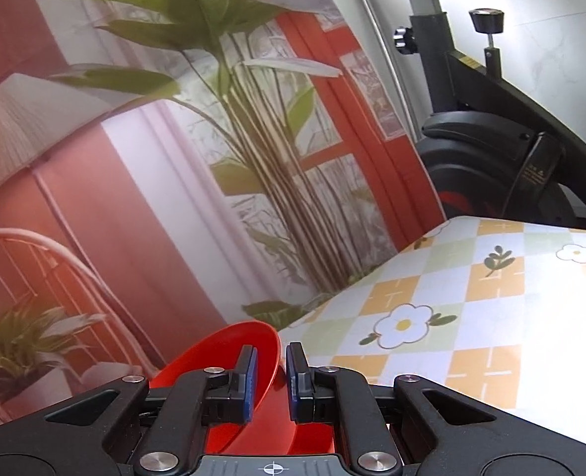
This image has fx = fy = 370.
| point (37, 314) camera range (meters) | 0.425 |
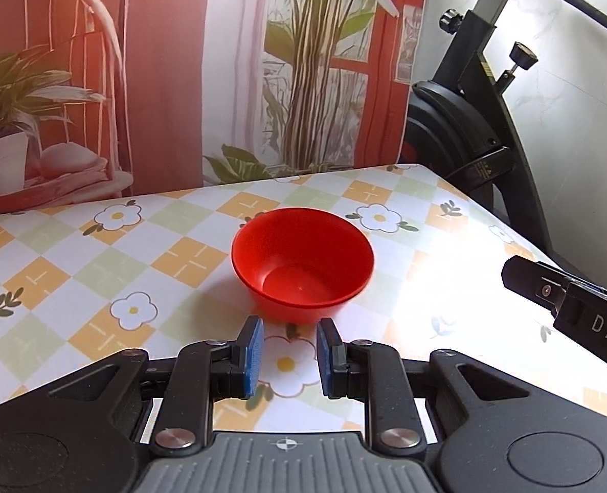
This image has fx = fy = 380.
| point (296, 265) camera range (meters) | 0.372 |
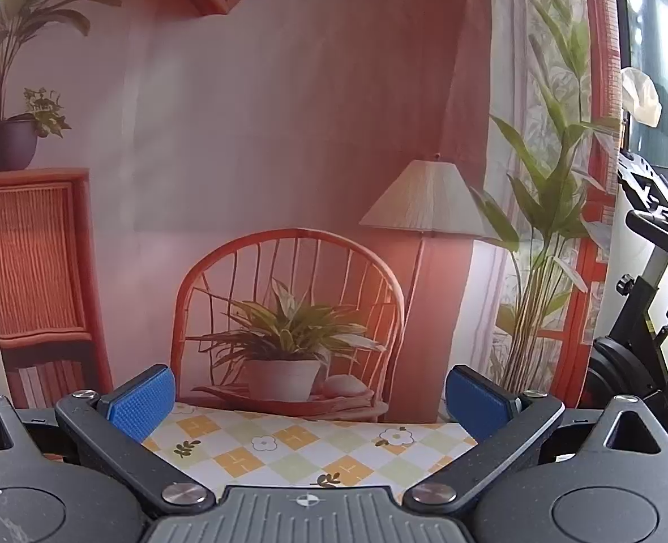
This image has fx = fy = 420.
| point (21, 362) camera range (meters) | 0.603 |
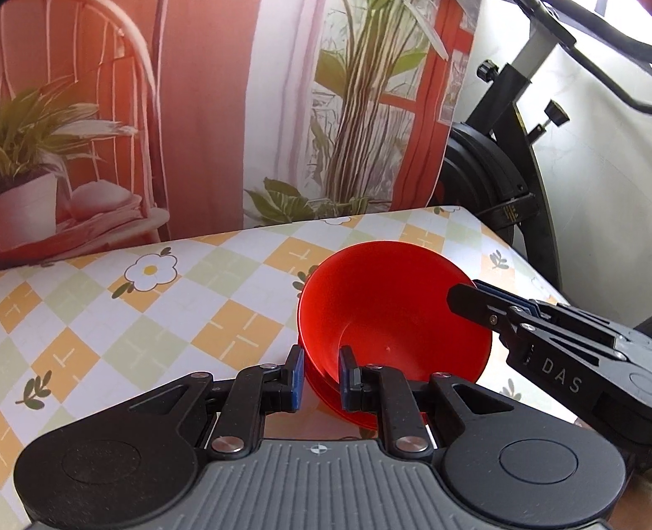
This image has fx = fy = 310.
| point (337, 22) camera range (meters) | 0.320 |
